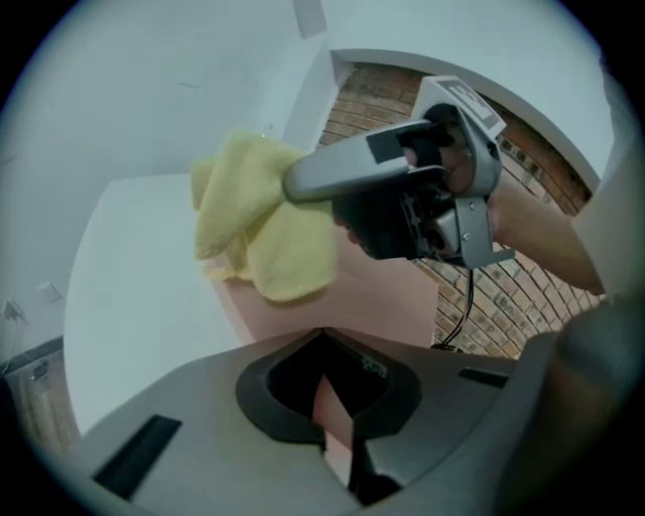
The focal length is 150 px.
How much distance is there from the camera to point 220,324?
135mm

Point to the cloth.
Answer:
(262,227)

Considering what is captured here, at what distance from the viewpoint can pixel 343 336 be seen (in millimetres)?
73

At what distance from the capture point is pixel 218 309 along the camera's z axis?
0.145 metres

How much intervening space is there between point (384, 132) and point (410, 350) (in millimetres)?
133

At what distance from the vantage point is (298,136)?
1.923 feet

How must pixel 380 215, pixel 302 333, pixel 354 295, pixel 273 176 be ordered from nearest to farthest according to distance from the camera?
pixel 302 333
pixel 273 176
pixel 380 215
pixel 354 295

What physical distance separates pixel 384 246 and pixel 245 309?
0.433 feet

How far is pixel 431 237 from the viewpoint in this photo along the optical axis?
115 mm

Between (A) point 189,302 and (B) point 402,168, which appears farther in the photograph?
(A) point 189,302

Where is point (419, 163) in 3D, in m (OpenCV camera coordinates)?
(0.076, -0.071, 0.094)

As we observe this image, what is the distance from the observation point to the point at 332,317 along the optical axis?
12.4cm

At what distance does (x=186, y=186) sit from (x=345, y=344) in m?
0.516

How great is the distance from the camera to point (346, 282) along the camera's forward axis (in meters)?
0.166

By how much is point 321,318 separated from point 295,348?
6.0 cm

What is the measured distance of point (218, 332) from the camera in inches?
5.03

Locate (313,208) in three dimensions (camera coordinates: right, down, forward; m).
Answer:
(-0.005, -0.036, 0.113)

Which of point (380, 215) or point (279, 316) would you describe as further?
point (380, 215)
